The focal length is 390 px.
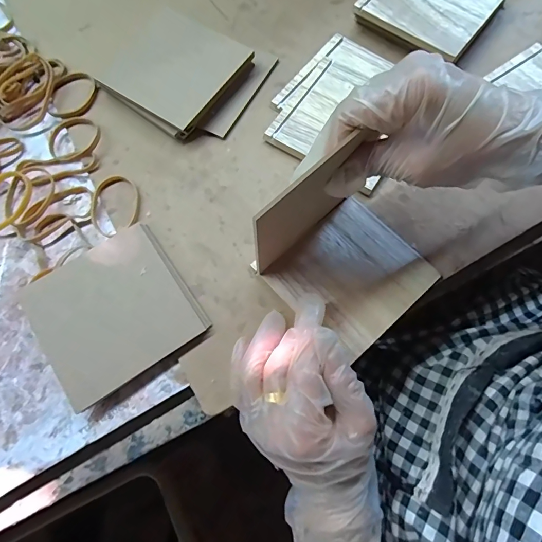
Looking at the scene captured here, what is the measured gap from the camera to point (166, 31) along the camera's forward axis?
0.369 meters

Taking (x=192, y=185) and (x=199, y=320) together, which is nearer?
(x=199, y=320)

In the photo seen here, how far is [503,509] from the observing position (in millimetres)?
201

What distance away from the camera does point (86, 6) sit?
1.316ft

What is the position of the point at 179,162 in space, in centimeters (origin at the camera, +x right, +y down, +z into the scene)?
(-8.2, -9.7, 34.3)

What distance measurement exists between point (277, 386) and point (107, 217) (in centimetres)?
20.4

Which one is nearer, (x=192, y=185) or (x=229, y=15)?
(x=192, y=185)

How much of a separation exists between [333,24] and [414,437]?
39.9 centimetres

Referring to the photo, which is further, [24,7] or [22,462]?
[24,7]

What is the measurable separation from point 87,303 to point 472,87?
293mm

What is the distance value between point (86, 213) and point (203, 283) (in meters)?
0.123

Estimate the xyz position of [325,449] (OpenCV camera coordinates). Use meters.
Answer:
(0.034, 0.110, 0.236)

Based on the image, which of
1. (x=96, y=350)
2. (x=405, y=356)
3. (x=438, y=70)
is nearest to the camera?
(x=438, y=70)

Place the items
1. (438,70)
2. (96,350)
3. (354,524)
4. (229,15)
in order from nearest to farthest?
(438,70), (354,524), (96,350), (229,15)

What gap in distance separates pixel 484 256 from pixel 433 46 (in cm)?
19.6

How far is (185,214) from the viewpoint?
33.0 cm

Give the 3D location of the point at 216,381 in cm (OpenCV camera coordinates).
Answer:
(-4.0, 8.2, 28.6)

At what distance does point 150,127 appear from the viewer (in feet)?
1.164

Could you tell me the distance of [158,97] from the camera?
338 mm

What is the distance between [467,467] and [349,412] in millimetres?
128

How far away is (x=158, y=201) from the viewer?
0.332 meters

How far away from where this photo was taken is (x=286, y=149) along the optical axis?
1.122 feet

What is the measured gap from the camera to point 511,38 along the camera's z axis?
37.5cm
